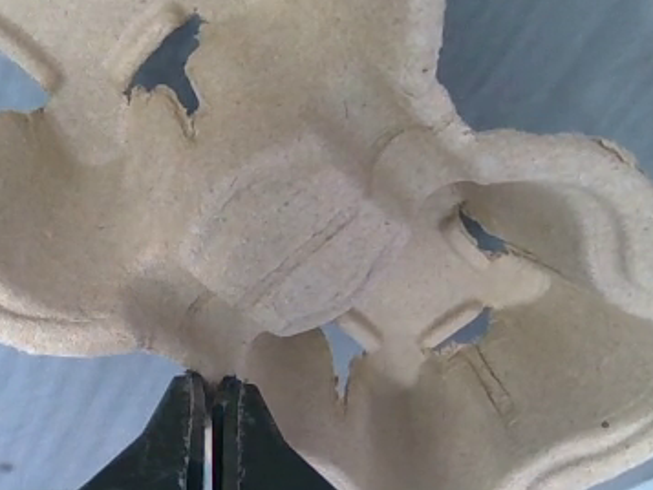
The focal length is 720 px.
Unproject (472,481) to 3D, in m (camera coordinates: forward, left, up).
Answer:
(0.182, -0.037, -0.060)

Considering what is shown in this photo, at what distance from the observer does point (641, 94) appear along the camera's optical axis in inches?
7.63

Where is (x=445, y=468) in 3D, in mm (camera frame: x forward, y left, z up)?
(186, -31, -58)

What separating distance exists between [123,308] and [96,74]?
4.8 cm

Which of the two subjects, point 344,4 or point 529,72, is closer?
point 344,4

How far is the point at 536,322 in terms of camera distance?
0.18 m

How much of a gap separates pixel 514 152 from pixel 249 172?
0.04 meters

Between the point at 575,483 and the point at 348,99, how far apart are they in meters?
0.11

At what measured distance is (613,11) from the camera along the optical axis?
18.1 centimetres

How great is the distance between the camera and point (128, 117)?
0.478 ft

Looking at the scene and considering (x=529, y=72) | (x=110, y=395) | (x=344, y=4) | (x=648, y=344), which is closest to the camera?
(x=344, y=4)

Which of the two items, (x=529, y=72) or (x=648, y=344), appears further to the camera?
(x=529, y=72)

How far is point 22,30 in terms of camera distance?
136 mm

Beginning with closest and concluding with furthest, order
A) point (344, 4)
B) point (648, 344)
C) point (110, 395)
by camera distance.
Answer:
point (344, 4)
point (648, 344)
point (110, 395)

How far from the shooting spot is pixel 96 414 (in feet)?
0.73

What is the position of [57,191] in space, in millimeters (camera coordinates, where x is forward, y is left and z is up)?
(139, 54, 11)

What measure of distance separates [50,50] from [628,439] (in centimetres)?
15.2

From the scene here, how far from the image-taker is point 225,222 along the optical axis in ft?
0.41

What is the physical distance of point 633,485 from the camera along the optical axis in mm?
281

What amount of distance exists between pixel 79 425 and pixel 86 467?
0.069 feet

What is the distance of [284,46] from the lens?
126 mm

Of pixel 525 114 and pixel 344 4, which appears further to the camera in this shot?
pixel 525 114
